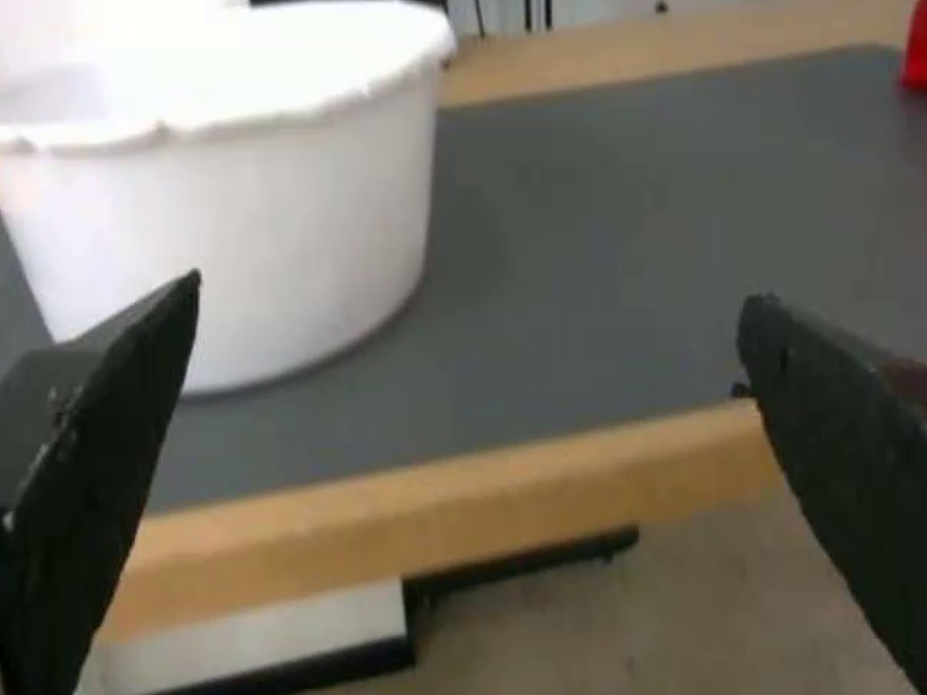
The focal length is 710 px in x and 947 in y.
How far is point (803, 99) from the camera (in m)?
0.555
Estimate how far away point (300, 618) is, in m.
1.149
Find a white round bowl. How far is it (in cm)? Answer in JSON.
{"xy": [225, 186], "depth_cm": 26.3}
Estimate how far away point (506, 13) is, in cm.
301.7
